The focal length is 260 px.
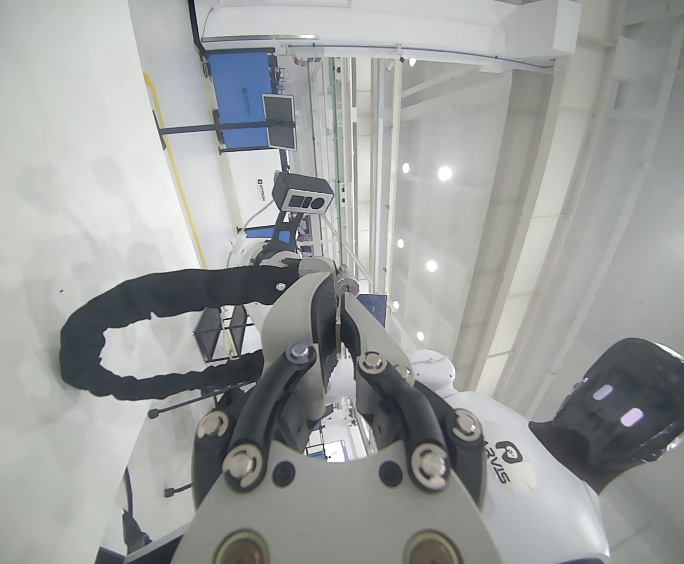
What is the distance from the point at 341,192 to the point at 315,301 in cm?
597.5

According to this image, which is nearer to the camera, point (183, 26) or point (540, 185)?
point (183, 26)

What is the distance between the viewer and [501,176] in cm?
415.0

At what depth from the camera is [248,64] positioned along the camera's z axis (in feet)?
10.83

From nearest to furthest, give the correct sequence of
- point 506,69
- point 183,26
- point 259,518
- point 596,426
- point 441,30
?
1. point 259,518
2. point 596,426
3. point 183,26
4. point 441,30
5. point 506,69

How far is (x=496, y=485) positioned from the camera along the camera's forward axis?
30.4cm

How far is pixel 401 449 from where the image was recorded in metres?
0.07

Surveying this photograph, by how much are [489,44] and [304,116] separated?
312.0 centimetres

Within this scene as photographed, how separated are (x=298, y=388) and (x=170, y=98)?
10.506 feet

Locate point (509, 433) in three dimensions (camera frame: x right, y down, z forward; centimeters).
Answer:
(25.4, 20.8, 36.5)

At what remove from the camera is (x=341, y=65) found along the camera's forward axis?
4.33m

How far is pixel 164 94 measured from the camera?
6.845 feet

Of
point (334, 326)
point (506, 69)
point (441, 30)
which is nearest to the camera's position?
point (334, 326)

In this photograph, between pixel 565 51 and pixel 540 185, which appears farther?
pixel 540 185

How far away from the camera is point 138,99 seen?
0.40 meters

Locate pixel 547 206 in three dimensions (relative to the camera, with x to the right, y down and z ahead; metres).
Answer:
(3.411, -1.418, 3.996)

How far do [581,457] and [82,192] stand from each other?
2.580 ft

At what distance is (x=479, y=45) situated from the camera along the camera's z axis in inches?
129.17

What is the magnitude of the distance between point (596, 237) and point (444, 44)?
3.58m

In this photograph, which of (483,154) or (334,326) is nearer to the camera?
(334,326)

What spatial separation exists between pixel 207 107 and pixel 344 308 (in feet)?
14.80

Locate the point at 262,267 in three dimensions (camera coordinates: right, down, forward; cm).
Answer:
(-6.5, -2.2, 21.9)

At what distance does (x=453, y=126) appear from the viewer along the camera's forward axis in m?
4.29
